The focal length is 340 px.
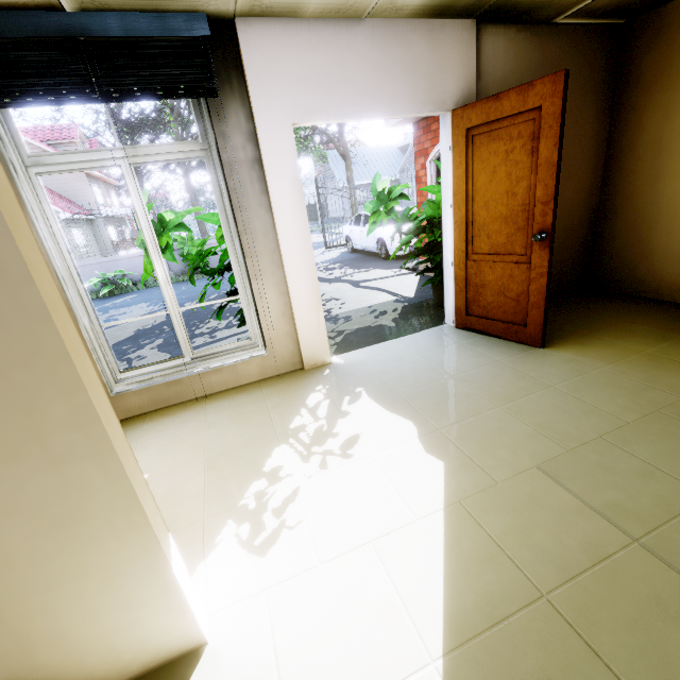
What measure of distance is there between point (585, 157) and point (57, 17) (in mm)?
4804

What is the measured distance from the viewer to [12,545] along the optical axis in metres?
0.94

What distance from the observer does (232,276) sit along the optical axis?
402cm

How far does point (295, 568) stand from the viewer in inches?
59.9

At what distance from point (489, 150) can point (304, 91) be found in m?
1.62

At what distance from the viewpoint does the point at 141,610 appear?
115cm

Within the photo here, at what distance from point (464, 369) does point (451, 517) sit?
5.05 feet

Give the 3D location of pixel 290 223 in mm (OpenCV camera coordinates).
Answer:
(-423, -995, 2908)

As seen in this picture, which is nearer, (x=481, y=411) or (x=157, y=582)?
(x=157, y=582)

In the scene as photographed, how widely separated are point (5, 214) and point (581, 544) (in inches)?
86.8

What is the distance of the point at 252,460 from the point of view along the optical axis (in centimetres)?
224

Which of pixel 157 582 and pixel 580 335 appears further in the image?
pixel 580 335

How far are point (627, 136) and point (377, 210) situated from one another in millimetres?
2794

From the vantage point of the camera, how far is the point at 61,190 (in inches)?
944

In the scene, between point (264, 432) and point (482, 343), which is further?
point (482, 343)

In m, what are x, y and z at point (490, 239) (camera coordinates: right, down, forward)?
(1.41, -0.94, 3.19)

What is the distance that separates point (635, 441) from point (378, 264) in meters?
8.68

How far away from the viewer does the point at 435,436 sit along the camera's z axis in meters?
2.21

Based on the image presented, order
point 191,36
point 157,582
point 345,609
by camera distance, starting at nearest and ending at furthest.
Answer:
point 157,582
point 345,609
point 191,36

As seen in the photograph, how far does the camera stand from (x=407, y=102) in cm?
294

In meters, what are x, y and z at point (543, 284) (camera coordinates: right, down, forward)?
(1.73, -0.48, 2.90)

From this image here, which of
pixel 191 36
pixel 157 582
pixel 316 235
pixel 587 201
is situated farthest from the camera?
pixel 316 235

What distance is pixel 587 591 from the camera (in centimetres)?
128
